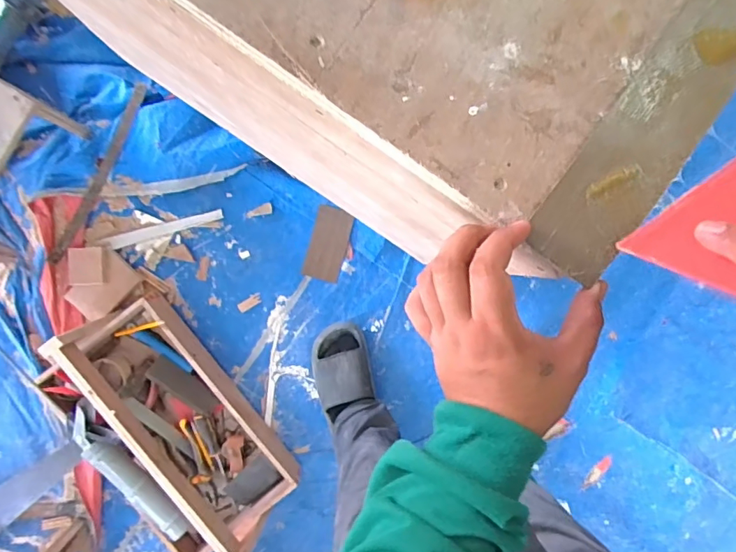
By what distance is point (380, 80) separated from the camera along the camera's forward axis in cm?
31.6

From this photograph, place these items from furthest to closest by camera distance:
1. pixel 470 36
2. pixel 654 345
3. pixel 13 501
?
pixel 654 345
pixel 13 501
pixel 470 36

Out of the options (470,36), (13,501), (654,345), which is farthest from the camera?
(654,345)

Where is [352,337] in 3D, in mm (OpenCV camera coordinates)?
(-30, 124, 1035)

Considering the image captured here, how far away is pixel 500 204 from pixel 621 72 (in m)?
0.115

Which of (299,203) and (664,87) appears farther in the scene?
(299,203)

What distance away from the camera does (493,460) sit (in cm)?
30.2

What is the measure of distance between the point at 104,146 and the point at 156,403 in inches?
20.41

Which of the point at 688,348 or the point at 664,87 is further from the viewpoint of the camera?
the point at 688,348

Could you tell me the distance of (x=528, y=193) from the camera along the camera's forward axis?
32.5 cm

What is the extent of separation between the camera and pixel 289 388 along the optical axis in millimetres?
1077

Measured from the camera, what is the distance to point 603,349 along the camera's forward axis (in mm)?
1113

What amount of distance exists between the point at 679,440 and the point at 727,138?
69.3 centimetres

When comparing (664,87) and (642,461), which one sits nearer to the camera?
(664,87)

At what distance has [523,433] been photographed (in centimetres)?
30.4

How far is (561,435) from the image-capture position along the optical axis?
3.755 ft

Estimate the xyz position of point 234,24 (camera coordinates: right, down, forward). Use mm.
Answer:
(-80, -152, 308)

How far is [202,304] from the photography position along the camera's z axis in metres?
1.059

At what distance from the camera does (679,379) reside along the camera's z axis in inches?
44.14

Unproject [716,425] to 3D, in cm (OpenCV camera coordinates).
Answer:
(78.1, 33.4, 114.2)

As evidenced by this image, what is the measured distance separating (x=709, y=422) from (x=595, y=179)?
109.5 centimetres

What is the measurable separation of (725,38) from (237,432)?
0.974 meters

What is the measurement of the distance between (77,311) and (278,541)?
639mm
